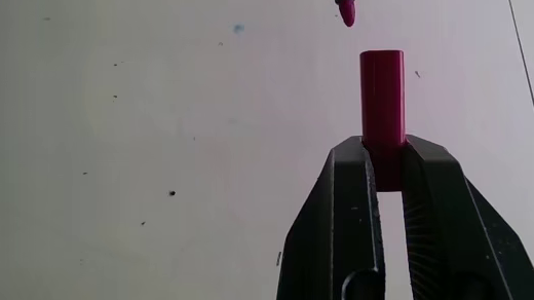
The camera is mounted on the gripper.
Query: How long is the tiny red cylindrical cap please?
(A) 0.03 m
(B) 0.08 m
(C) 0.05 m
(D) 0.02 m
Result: (A)
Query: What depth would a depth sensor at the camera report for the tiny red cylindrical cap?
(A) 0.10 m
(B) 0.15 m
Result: (A)
